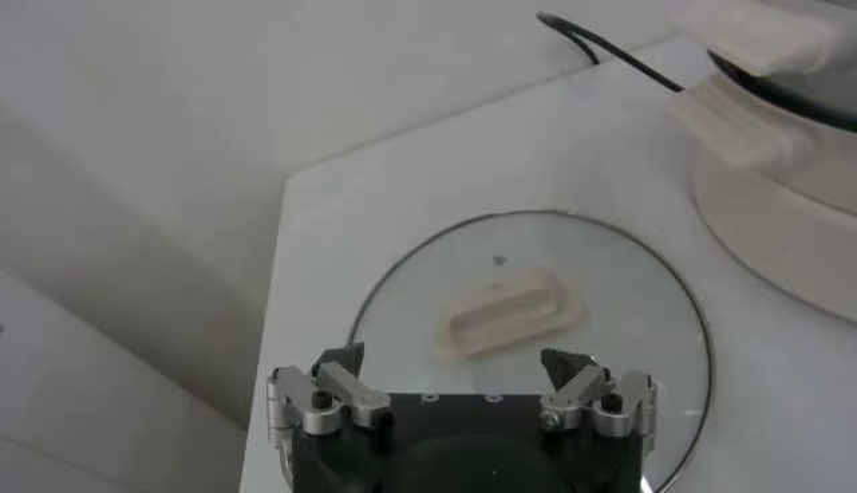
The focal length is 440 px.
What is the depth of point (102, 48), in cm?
46.0
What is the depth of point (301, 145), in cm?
57.2
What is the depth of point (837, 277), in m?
0.264
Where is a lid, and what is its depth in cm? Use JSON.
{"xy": [638, 327], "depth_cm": 31.8}
